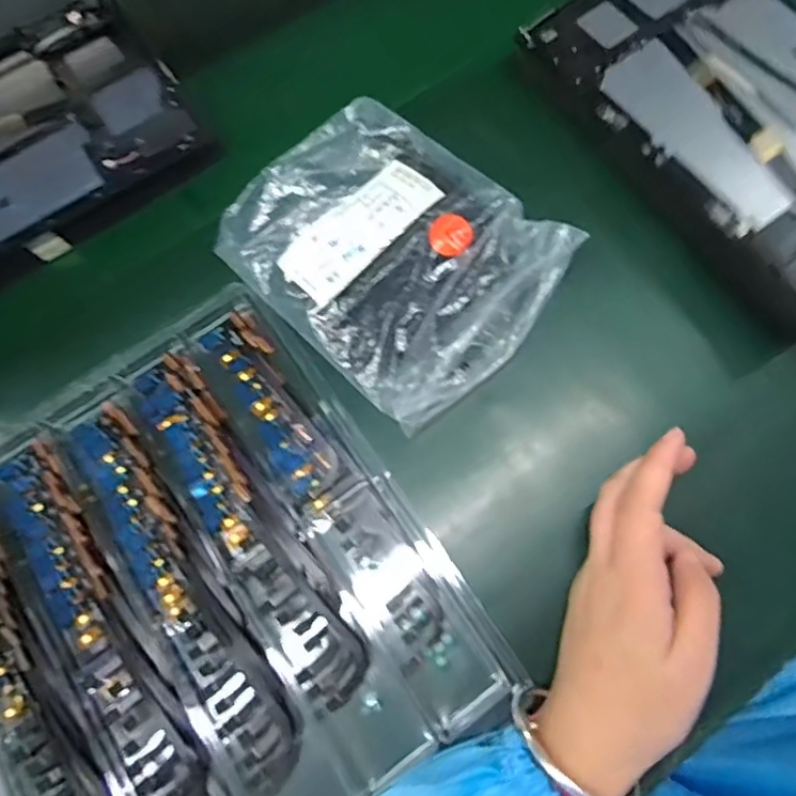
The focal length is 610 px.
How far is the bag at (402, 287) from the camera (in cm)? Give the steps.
Edge pixels: (284, 152), (510, 360)
True size ≈ 17.6 cm
Size in the image = √((510 − 284)² + (360 − 152)²) = 307 px
Distance from the camera = focal length × true size ÷ size in the image = 610 × 17.6 ÷ 307 = 35.0 cm
